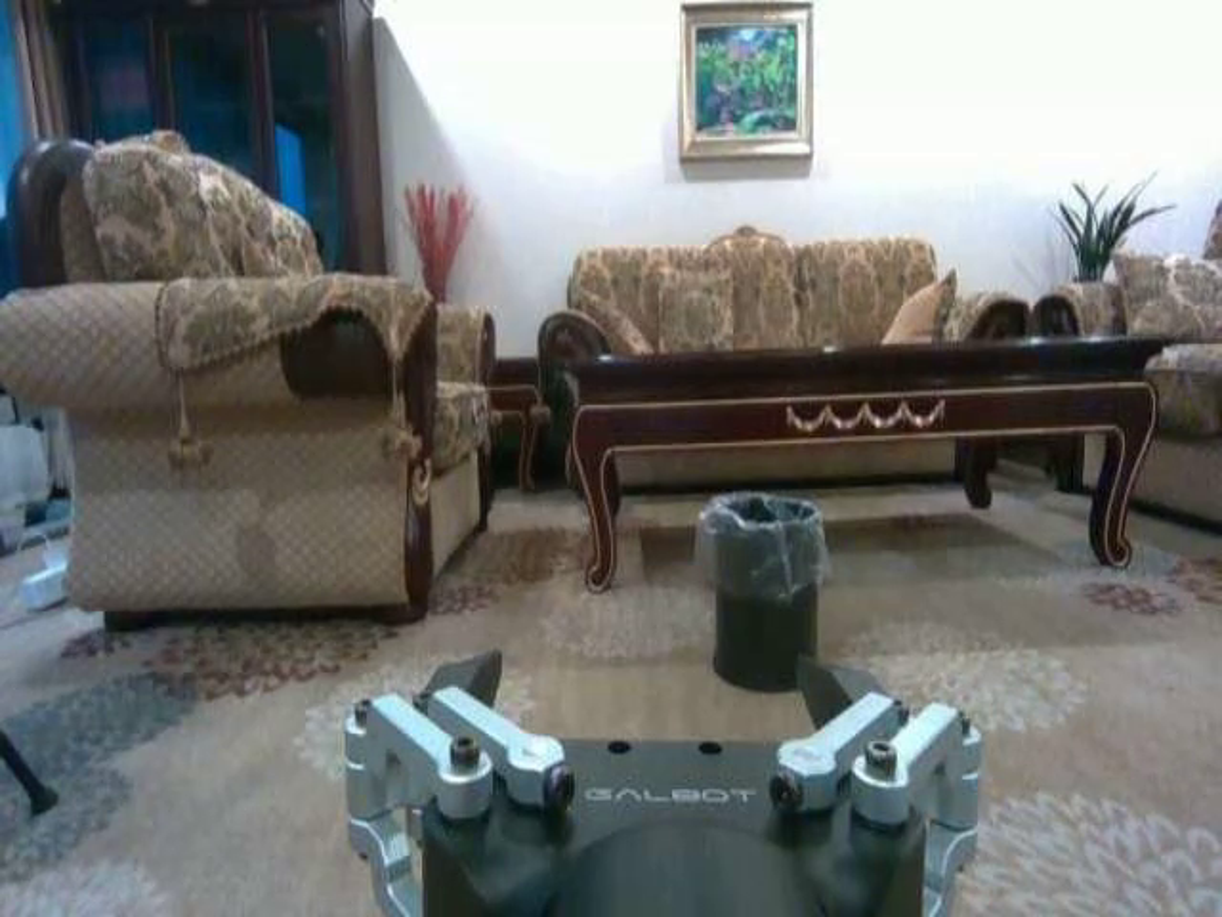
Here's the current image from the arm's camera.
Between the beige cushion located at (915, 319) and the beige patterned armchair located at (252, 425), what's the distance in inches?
113.9 in
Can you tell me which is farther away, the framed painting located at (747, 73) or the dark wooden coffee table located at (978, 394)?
The framed painting
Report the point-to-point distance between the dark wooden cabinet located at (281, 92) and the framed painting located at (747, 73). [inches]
100.3 in
